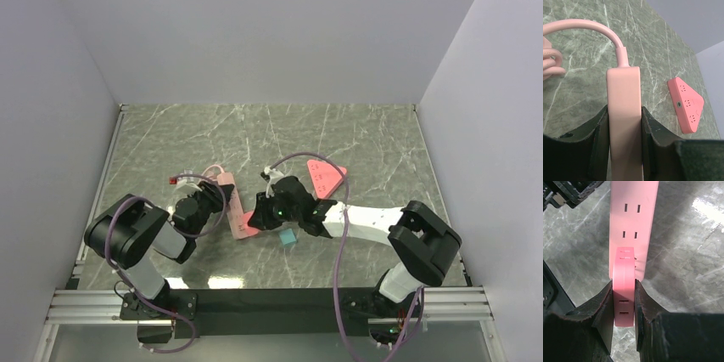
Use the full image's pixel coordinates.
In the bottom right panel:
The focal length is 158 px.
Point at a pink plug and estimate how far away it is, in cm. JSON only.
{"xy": [623, 272], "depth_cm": 12.3}
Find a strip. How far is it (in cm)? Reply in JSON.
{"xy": [635, 214], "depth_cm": 15.6}
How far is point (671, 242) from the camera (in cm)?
19.8
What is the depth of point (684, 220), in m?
0.188
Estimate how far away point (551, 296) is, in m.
0.336
